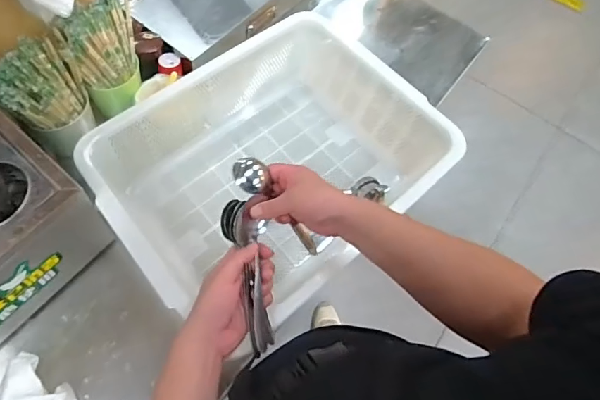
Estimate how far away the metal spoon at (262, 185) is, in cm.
63.8
